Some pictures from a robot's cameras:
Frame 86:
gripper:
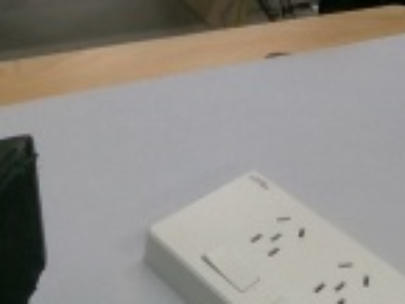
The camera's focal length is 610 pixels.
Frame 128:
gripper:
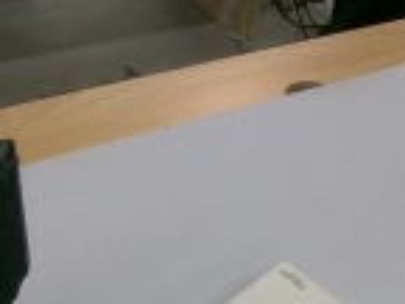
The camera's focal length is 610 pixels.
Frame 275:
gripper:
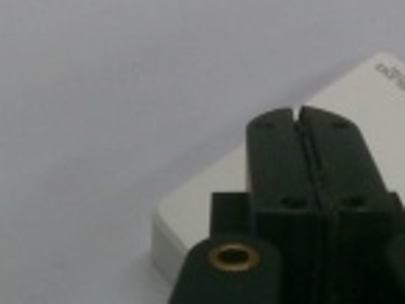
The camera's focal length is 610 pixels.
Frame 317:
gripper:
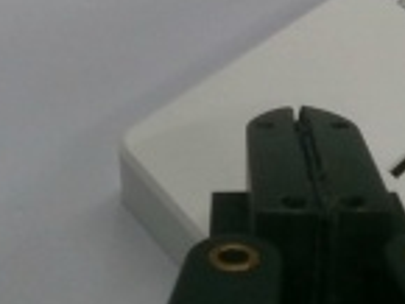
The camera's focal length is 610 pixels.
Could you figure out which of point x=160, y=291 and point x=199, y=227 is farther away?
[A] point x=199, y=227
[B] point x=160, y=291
[B] point x=160, y=291
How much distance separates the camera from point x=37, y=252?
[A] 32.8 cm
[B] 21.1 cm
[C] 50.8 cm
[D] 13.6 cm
[D] 13.6 cm
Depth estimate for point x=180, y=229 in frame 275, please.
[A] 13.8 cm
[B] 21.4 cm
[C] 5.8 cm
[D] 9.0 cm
[A] 13.8 cm
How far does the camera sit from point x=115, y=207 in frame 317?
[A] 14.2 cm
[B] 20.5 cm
[A] 14.2 cm
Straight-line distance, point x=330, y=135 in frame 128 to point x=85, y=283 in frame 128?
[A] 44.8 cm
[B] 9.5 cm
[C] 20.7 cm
[C] 20.7 cm
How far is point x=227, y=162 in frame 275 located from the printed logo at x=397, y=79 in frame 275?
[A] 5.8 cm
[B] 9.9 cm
[A] 5.8 cm
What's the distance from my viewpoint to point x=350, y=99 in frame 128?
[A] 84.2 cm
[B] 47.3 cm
[B] 47.3 cm
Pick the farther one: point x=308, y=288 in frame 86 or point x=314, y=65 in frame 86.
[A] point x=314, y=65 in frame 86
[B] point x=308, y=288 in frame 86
[A] point x=314, y=65 in frame 86
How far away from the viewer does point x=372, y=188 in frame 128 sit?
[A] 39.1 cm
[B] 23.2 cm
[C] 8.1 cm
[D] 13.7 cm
[A] 39.1 cm
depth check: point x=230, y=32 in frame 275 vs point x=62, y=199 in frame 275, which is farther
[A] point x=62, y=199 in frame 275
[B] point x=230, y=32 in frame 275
[B] point x=230, y=32 in frame 275
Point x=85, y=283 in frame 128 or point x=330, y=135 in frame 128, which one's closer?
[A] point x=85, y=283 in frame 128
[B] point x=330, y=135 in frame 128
[A] point x=85, y=283 in frame 128
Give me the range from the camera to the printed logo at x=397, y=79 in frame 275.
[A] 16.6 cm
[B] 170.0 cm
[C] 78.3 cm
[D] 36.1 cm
[A] 16.6 cm
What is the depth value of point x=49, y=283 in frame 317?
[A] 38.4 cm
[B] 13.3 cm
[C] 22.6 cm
[B] 13.3 cm
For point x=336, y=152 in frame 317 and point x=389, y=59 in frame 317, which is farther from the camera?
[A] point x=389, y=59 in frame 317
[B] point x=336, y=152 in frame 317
[A] point x=389, y=59 in frame 317
